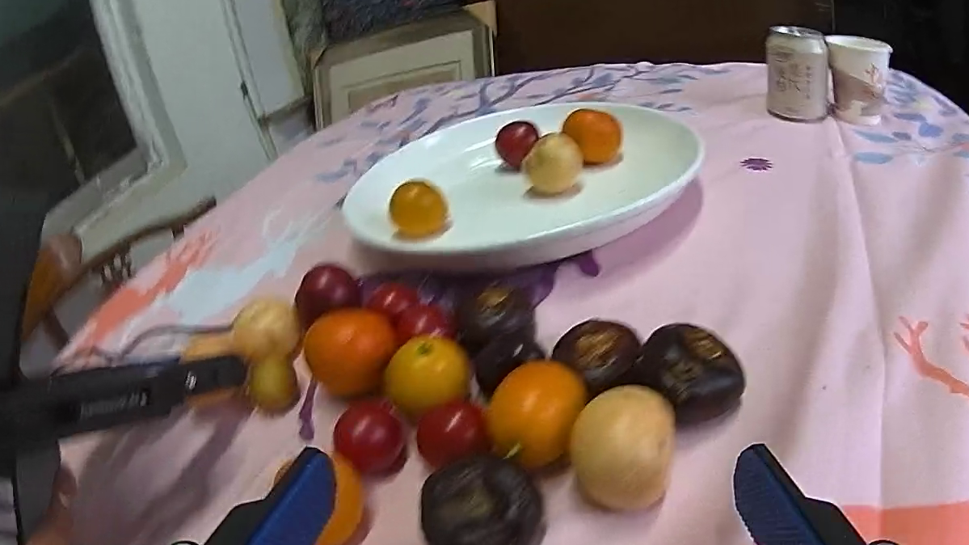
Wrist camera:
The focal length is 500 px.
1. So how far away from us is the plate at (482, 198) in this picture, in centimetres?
36.3 cm.
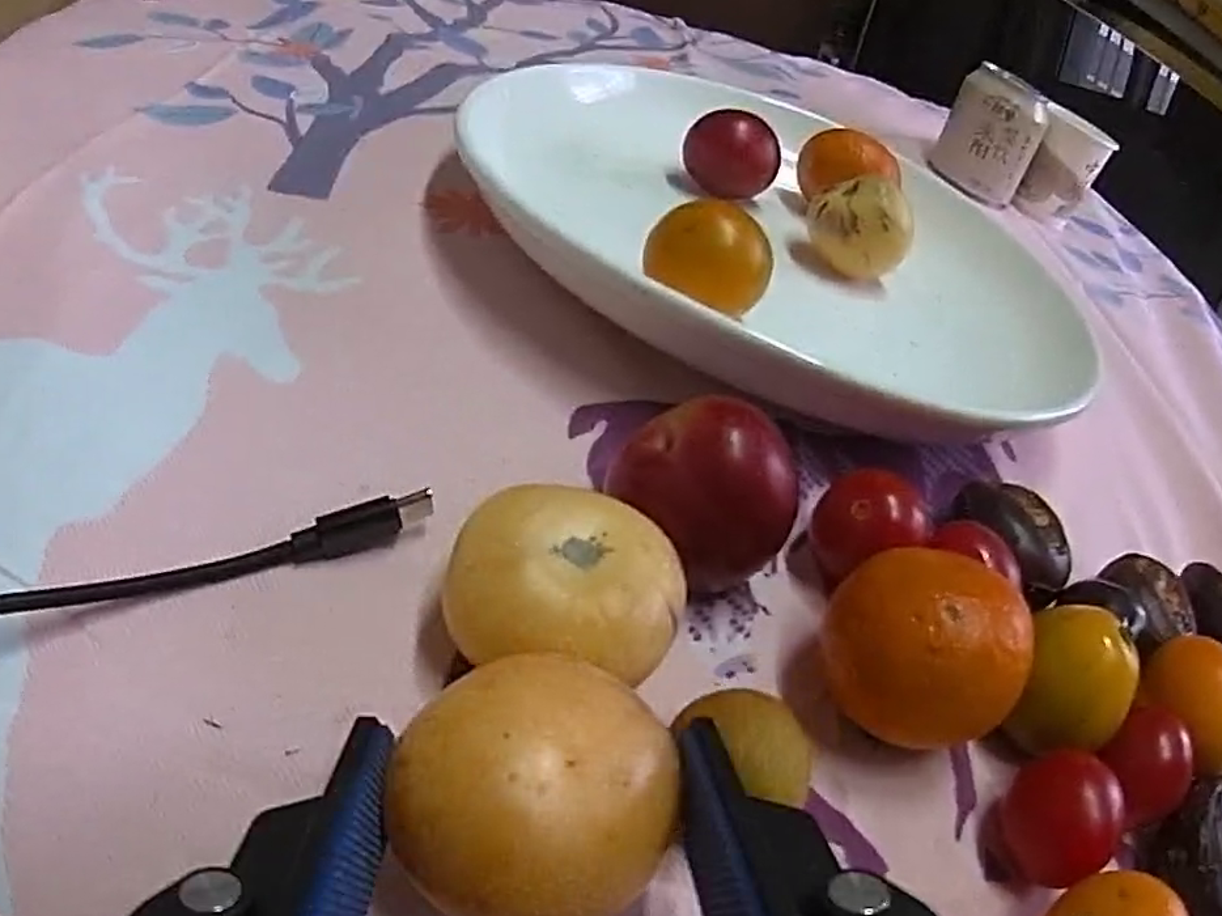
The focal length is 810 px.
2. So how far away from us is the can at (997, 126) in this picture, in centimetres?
40.9 cm.
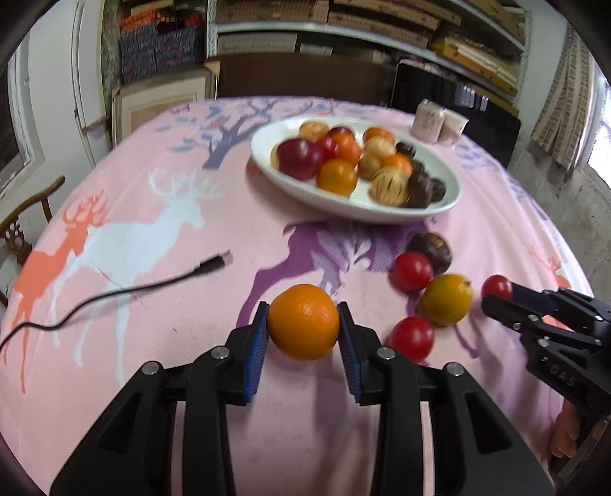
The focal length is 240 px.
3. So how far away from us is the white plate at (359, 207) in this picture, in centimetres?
16.8 cm.
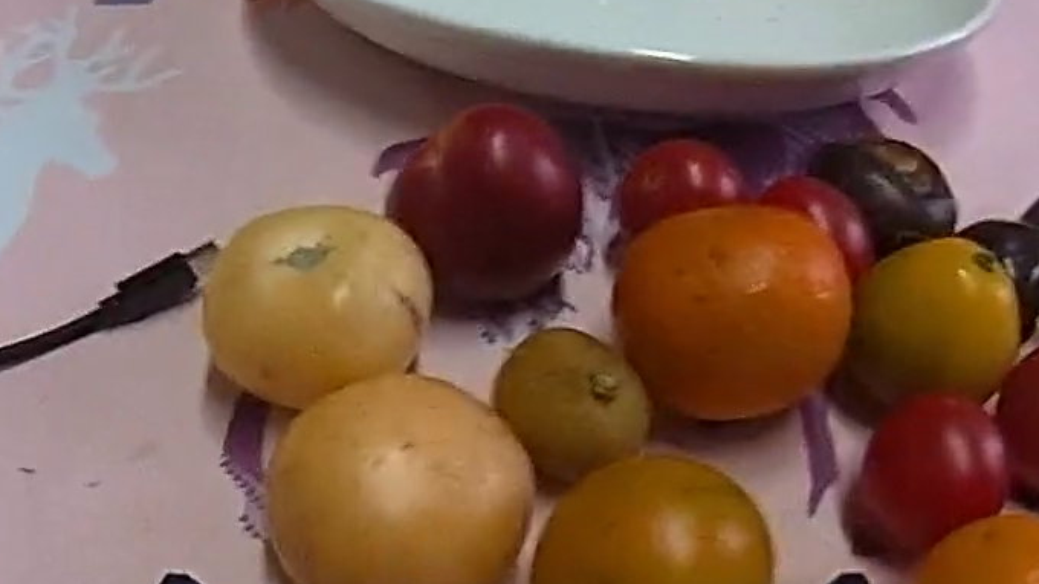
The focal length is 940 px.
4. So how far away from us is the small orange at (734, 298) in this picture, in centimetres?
16.1 cm.
